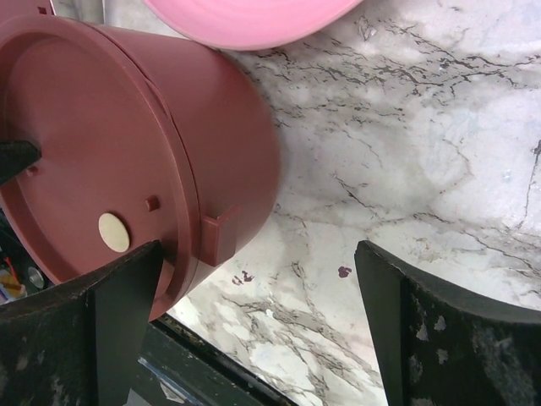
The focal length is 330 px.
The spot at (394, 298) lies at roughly 10.1 cm from the camera.
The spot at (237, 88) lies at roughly 17.1 cm from the camera.
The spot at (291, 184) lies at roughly 21.4 cm from the camera.
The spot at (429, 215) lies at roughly 18.0 cm from the camera.
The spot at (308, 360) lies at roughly 25.5 cm from the camera.
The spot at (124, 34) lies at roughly 13.4 cm from the camera.
